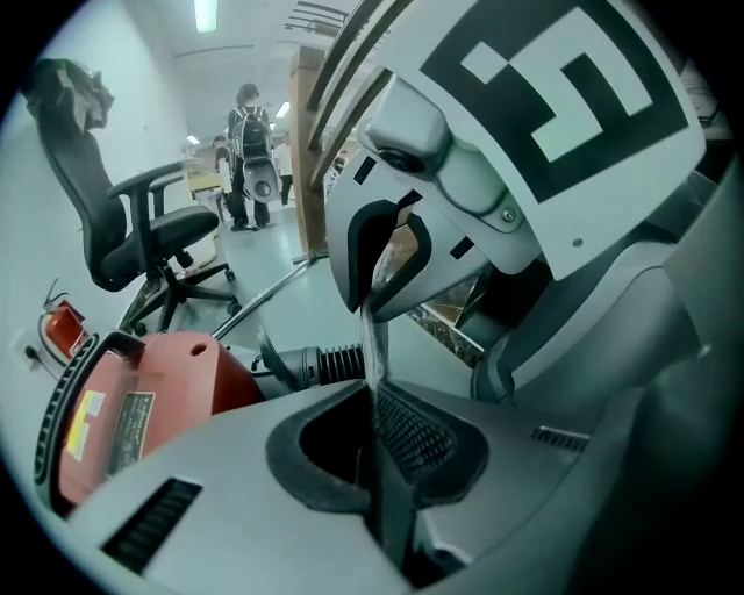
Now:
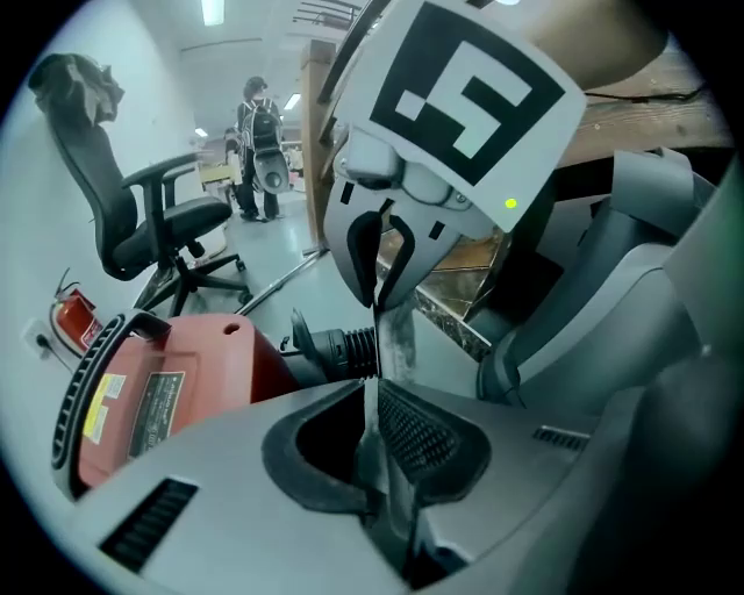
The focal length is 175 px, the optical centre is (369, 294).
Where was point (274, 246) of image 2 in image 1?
[265, 255]
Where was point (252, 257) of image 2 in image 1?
[242, 266]
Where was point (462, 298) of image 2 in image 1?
[453, 303]
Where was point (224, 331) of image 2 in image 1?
[192, 352]
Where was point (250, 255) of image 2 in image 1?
[240, 264]
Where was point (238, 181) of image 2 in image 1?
[228, 190]
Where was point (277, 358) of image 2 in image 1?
[247, 379]
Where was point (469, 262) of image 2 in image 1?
hidden
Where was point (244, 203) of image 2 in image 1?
[235, 212]
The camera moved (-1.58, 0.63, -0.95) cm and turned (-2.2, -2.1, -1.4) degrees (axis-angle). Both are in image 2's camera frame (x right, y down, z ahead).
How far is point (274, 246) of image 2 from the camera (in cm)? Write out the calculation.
Match in image 1: (265, 255)
Lens distortion: too large to triangulate
Depth by eye: about 123.9 cm
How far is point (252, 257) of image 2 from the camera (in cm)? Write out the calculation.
Match in image 1: (242, 266)
Lens distortion: too large to triangulate
Depth by eye: about 110.8 cm
